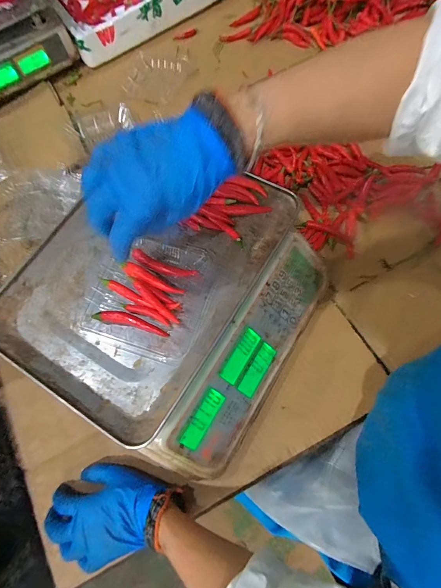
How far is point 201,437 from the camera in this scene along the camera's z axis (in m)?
0.338

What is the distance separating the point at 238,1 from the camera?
701 mm

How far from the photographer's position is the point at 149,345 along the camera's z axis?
1.070ft

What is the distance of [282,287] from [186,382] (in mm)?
174

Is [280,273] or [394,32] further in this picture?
[280,273]

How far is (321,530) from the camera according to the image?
37.4cm

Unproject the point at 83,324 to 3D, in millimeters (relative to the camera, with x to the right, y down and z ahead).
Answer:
(-153, 36, 336)

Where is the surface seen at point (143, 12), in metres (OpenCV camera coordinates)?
(-0.149, -0.533, 0.638)

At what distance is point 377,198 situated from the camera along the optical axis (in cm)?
50.6

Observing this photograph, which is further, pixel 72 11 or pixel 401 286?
pixel 72 11

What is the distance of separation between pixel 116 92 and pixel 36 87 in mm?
158

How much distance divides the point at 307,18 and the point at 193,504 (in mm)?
843

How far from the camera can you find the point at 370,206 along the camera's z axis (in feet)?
1.649

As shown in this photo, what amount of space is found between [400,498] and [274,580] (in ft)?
0.373

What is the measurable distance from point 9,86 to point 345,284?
0.717 meters

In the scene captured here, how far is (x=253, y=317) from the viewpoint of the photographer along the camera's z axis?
0.375 metres

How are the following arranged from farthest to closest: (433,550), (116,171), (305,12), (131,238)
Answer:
(305,12), (131,238), (116,171), (433,550)

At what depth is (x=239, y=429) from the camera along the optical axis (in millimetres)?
366

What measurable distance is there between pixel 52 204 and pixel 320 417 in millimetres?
527

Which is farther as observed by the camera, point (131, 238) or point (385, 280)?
point (385, 280)

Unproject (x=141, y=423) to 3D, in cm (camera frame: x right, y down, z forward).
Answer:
(-7.8, 12.8, 29.1)

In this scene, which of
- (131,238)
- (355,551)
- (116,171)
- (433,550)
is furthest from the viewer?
(355,551)

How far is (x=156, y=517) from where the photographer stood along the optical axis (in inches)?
12.13
